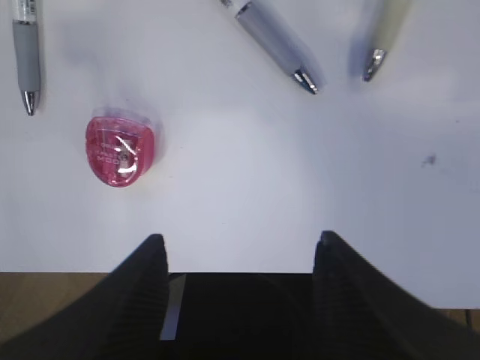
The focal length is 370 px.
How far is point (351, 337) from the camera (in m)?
0.087
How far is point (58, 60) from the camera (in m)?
0.224
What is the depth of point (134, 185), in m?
0.244
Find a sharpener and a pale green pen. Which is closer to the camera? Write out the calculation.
Sharpener: pixel (121, 150), depth ≈ 21.7 cm
Pale green pen: pixel (382, 34), depth ≈ 17.7 cm
Comparison: 17.7 < 21.7
Answer: pale green pen
